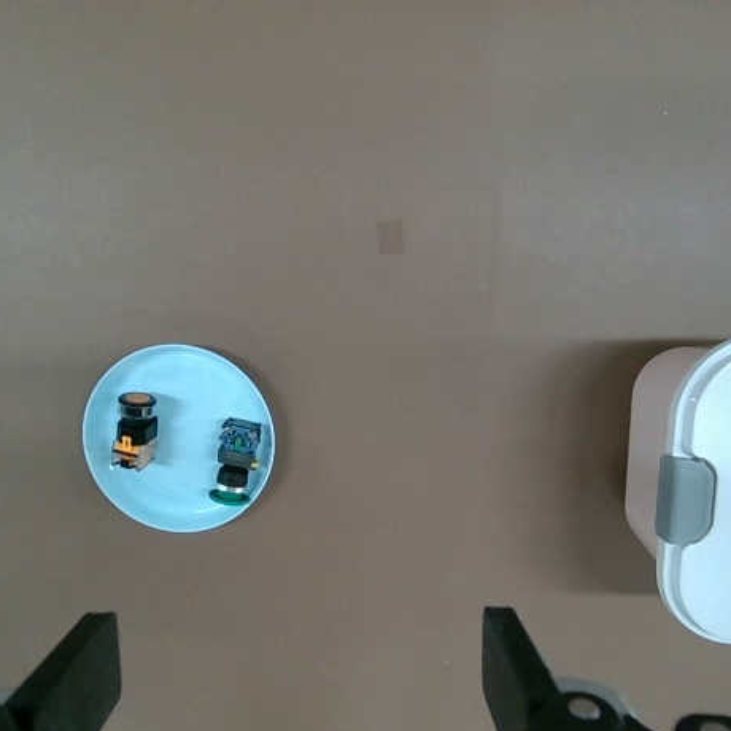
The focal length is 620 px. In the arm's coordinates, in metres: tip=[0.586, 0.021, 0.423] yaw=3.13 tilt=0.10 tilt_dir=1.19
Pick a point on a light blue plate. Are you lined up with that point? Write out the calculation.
Light blue plate: at (199, 388)
Going straight down, the gripper lands at: (349, 370)
Gap right in the image ≈ -0.145 m
Gap up in the image ≈ -0.015 m
Image right, in the arm's axes = (cos(yaw), sin(yaw)) = (cos(3.13), sin(3.13)) = (-1.000, 0.012)
Image up, in the arm's axes = (-sin(yaw), cos(yaw)) = (-0.012, -1.000)
Move = gap right × image right + gap up × image up = -0.145 × (-1.000, 0.012) + (-0.015) × (-0.012, -1.000) = (0.145, 0.013) m
Target = tip + move = (0.586, 0.021) + (0.145, 0.013) = (0.731, 0.034) m
Length of the move = √(0.145² + 0.013²) = 0.146 m
Lined up (within 0.02 m)? 0.146 ≥ 0.02, so no
